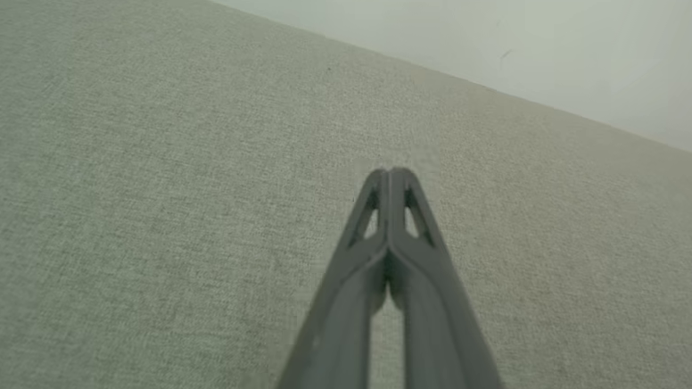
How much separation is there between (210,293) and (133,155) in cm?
8.4

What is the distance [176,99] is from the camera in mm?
254

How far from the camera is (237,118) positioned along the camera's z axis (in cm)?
25.7

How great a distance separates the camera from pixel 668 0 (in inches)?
20.27

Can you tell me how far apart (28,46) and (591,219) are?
369mm

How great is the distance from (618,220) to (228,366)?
0.877 ft

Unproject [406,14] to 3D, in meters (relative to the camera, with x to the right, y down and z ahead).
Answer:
(0.077, -0.233, 0.540)

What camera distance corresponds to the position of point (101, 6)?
1.053 ft

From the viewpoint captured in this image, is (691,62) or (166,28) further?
(691,62)

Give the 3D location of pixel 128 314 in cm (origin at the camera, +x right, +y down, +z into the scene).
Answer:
(-7.8, 4.3, 16.8)

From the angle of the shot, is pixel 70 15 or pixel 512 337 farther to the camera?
pixel 70 15

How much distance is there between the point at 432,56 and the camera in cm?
57.6

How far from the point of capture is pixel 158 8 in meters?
0.344

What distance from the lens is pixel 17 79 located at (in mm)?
235

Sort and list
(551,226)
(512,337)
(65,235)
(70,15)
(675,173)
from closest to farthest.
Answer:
(65,235), (512,337), (551,226), (70,15), (675,173)

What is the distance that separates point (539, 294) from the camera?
0.225 meters

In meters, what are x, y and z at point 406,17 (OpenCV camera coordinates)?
(0.077, -0.230, 0.541)

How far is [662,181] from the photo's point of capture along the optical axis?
0.370 meters

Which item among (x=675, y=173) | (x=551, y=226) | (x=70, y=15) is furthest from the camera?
(x=675, y=173)

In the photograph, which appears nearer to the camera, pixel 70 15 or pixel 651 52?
pixel 70 15

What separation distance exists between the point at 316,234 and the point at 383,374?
0.224ft

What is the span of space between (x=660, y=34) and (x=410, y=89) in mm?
446

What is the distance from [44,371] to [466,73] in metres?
0.562
